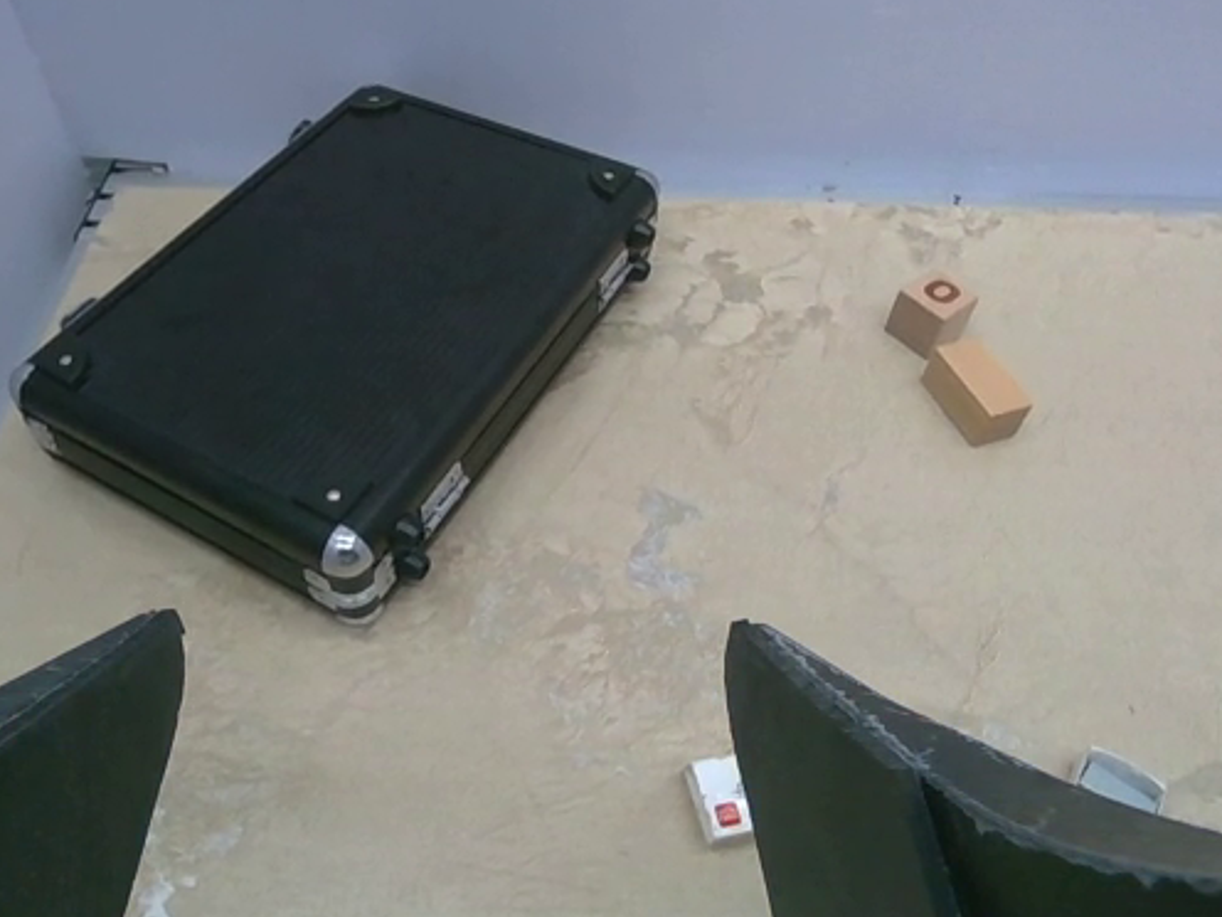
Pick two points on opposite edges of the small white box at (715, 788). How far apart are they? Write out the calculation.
Actual size ≈ 3.0 cm
Endpoints: (708, 760), (730, 841)
Size in the image = sqrt((730 - 708)^2 + (841 - 760)^2) = 84 px
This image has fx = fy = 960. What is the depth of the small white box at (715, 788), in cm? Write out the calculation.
Distance = focal length * actual size / size in the image = 960 * 3.0 / 84 = 34.3 cm
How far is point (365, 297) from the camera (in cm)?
47.0
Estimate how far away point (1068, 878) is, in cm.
6.2
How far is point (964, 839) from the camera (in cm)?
7.5
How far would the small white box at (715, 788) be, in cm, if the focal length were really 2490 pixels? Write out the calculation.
Distance = focal length * actual size / size in the image = 2490 * 3.0 / 84 = 88.9 cm
